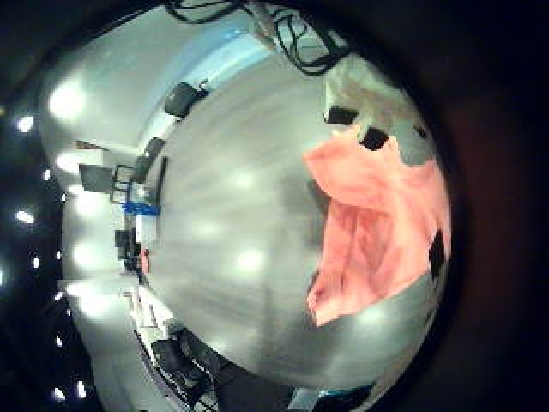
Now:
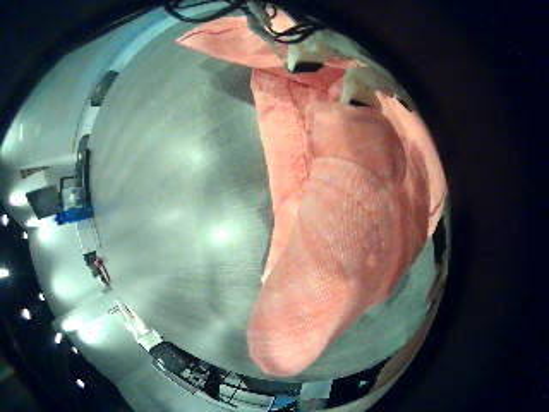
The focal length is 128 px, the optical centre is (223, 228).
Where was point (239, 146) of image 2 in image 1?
[313, 233]
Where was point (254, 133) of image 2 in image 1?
[322, 230]
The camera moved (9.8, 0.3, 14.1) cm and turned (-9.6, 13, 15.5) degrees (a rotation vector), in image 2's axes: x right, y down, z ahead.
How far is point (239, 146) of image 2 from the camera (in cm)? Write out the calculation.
Match in image 1: (313, 233)
Lens distortion: too large to triangulate
Depth ~ 9.8 cm
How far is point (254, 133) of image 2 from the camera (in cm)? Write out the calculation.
Match in image 1: (322, 230)
Lens distortion: too large to triangulate
Depth ~ 8.8 cm
